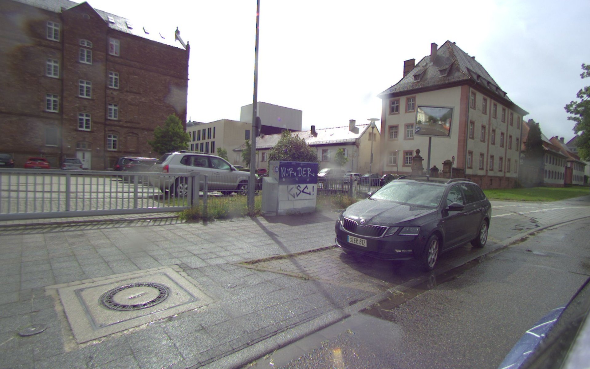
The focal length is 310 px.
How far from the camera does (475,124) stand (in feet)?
116

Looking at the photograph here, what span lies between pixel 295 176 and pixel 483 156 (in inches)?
1449

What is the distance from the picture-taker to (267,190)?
9.01 m

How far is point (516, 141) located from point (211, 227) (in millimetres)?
52851

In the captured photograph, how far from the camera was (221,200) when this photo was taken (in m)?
10.2

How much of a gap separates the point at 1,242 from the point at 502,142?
164 feet

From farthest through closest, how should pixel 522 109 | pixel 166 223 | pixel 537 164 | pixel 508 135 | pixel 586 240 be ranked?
pixel 537 164 > pixel 522 109 > pixel 508 135 > pixel 586 240 > pixel 166 223

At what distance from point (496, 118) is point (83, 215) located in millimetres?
45715

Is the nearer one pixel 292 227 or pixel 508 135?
pixel 292 227

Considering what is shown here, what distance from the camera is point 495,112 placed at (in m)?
39.3

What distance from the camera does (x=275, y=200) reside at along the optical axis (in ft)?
30.1

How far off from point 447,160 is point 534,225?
75.0 feet

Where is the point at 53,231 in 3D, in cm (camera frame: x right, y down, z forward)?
(-454, 93, 581)

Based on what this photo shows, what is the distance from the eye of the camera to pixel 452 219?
17.0 feet

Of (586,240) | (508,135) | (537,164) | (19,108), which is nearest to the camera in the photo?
(586,240)

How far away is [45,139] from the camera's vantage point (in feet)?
114

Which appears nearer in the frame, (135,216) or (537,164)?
(135,216)

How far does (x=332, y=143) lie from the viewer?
48103 mm

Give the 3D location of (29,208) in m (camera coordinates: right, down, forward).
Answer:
(-6.40, 0.65, 7.45)

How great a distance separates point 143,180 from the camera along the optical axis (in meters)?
7.56

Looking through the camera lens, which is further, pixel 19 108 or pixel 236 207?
pixel 19 108

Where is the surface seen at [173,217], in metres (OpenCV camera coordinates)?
(-3.07, 0.91, 7.94)

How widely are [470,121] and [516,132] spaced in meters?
17.8
